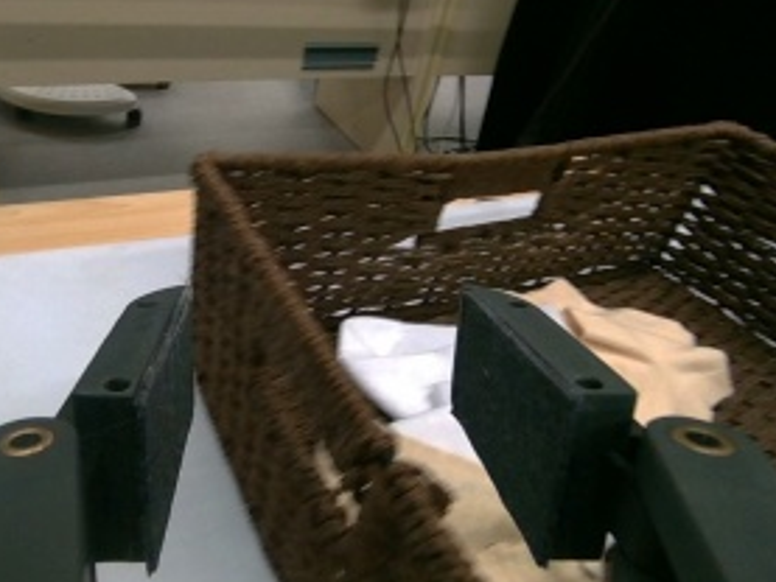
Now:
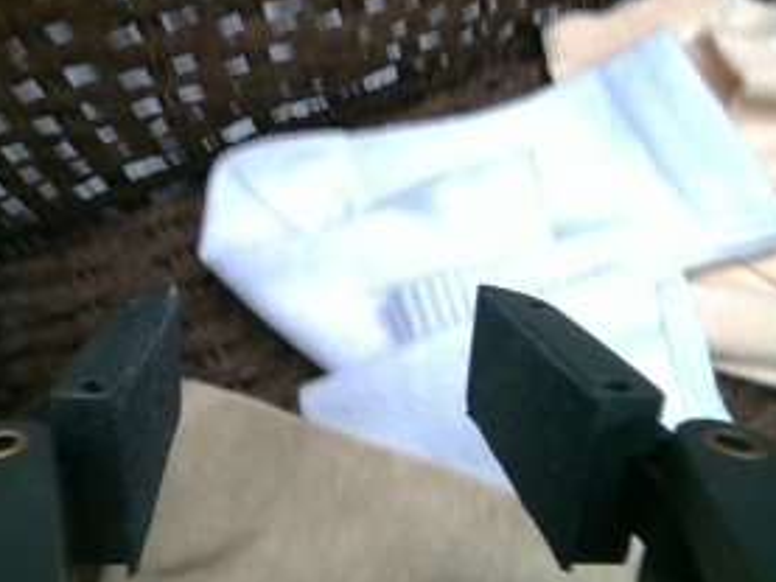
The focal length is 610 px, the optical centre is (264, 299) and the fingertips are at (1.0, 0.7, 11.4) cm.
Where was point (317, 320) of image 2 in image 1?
[394, 396]
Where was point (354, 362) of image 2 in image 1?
[412, 416]
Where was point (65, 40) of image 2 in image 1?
[300, 251]
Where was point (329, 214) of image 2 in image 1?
[394, 352]
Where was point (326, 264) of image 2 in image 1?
[399, 371]
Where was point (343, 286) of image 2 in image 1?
[405, 382]
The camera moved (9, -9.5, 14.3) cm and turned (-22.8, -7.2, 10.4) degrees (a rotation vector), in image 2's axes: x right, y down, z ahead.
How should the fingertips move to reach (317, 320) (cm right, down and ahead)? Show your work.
Same point in image 1: (394, 396)
Lens distortion: small
Corrected for the turn = (394, 396) rotated by (22.8, 7.2, -10.4) degrees = (475, 115)
Disparity in y = 115 − 320 = -205 px
Pixels from centre = 115 − 299 = -184 px
Depth = (focal length × move down − pixels from centre × move ahead) ÷ disparity = (610 × (-9.5) − (-184) × 14.3) ÷ (-205) = (-5795 − (-2631.2)) ÷ (-205) = -3163.8 ÷ (-205) = 15.4 cm
Right of the camera = (x − centre x) × depth ÷ focal length = (317 − 264) × 15.4 ÷ 610 = 1.3 cm
Down from the camera = (y − centre y) × depth ÷ focal length = (320 − 299) × 15.4 ÷ 610 = 0.5 cm
Offset = (right, down, depth) − fingertips = (1.3, 0.5, 15.4) − (1.0, 0.7, 11.4) = (0.3, -0.2, 4.0) cm
Between the fingers? no
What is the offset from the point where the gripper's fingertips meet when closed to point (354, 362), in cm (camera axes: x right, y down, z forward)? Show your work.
Same point in image 1: (412, 416)
Lens distortion: small
Corrected for the turn = (412, 416) rotated by (22.8, 7.2, -10.4) degrees = (496, 133)
Disparity in y = 133 − 362 = -229 px
Pixels from centre = 133 − 299 = -166 px
Depth = (focal length × move down − pixels from centre × move ahead) ÷ disparity = (610 × (-9.5) − (-166) × 14.3) ÷ (-229) = (-5795 − (-2373.8)) ÷ (-229) = -3421.2 ÷ (-229) = 14.9 cm
Right of the camera = (x − centre x) × depth ÷ focal length = (354 − 264) × 14.9 ÷ 610 = 2.2 cm
Down from the camera = (y − centre y) × depth ÷ focal length = (362 − 299) × 14.9 ÷ 610 = 1.5 cm
Offset = (right, down, depth) − fingertips = (2.2, 1.5, 14.9) − (1.0, 0.7, 11.4) = (1.2, 0.8, 3.5) cm
Between the fingers? no
